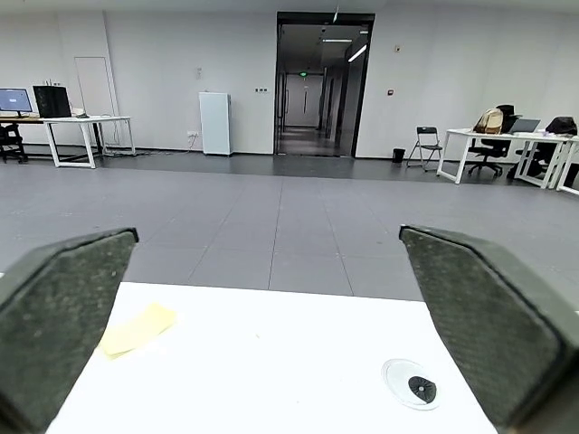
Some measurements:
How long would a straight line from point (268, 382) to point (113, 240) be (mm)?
Approximately 269 millimetres.

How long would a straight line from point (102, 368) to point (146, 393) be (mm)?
Approximately 65 millimetres.

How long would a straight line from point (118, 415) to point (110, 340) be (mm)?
Approximately 102 millimetres.

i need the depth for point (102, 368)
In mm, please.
305 millimetres, roughly.

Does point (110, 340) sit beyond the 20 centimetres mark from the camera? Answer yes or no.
yes

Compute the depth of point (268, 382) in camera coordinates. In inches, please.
Estimated at 11.8 inches.

